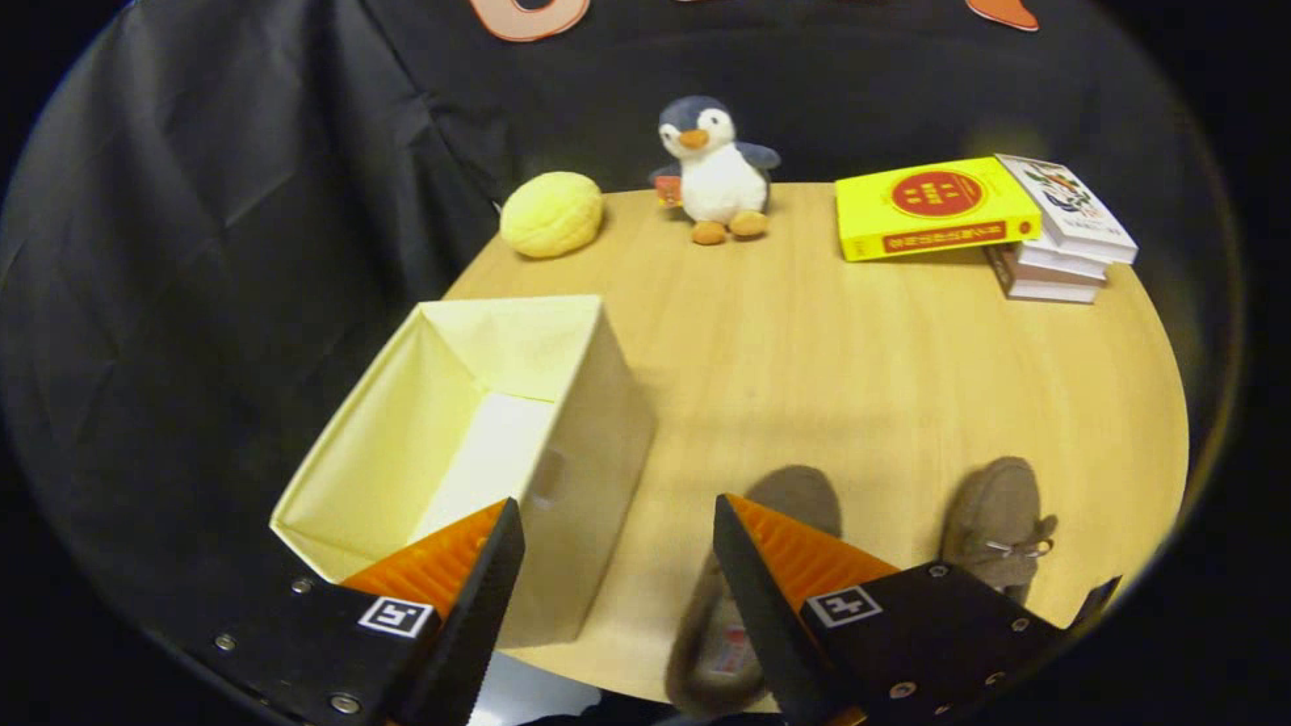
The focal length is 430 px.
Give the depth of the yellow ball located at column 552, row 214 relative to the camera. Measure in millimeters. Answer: 588mm
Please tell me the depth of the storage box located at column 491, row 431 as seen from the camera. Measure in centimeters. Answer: 41.5cm
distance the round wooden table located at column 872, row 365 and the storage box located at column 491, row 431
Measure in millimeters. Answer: 382mm
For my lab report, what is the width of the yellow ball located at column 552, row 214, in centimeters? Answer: 15.2cm
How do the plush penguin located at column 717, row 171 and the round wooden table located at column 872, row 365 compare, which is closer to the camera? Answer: the round wooden table
